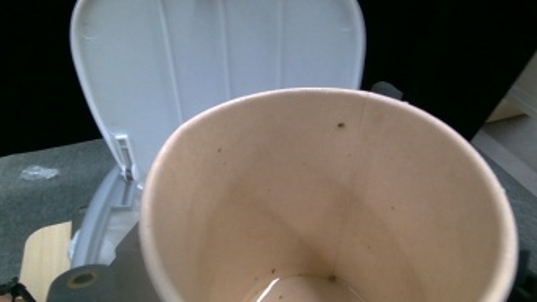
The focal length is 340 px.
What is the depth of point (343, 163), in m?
0.12
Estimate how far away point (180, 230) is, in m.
0.09
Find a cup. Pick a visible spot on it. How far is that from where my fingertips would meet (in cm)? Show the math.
Where the fingertips would meet: pixel (300, 213), depth ~ 11.2 cm
Cup: pixel (327, 227), depth ~ 15.4 cm
Ahead = object depth - fingertip depth = 15.4 - 11.2 = 4.2 cm
Right of the fingertips ~ 1.6 cm
Down from the fingertips ~ 1.0 cm
Straight-line distance = sqrt(ahead**2 + right**2 + down**2) = sqrt(4.2**2 + 1.6**2 + 1.0**2) = 4.6 cm
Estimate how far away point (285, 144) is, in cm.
11.8
